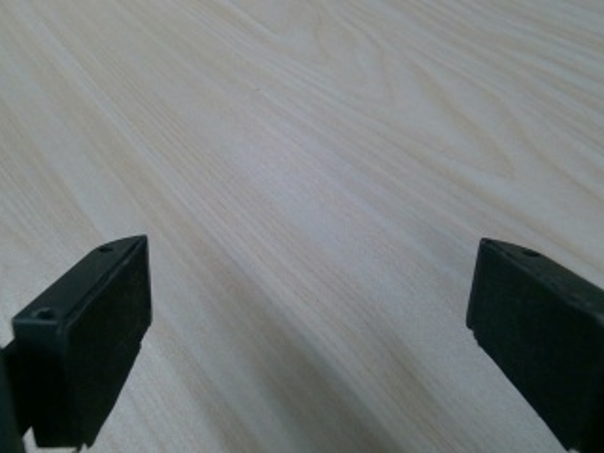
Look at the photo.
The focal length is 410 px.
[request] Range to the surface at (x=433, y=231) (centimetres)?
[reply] 15.2 centimetres
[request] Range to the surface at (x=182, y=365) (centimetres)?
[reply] 13.4 centimetres
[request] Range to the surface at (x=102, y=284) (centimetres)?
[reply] 7.3 centimetres
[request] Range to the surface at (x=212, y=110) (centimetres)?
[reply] 18.3 centimetres
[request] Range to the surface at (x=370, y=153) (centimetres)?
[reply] 16.8 centimetres
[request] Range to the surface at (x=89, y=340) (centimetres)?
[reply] 6.7 centimetres
